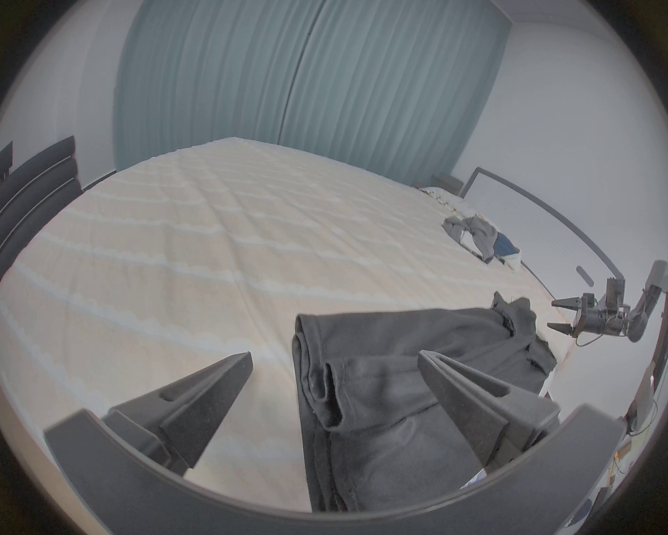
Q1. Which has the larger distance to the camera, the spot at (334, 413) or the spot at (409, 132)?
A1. The spot at (409, 132) is deeper.

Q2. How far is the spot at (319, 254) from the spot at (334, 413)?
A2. Close to 20.2 centimeters.

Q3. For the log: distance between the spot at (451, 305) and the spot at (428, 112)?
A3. That's roughly 185.1 centimeters.

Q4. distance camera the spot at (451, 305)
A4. 27.7 centimeters, roughly.

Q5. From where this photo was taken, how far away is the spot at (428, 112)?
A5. It's about 118.5 centimeters away.

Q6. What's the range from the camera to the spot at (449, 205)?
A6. It's about 112.6 centimeters away.

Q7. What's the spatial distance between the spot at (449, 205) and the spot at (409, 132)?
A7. About 80.9 centimeters, straight-line.

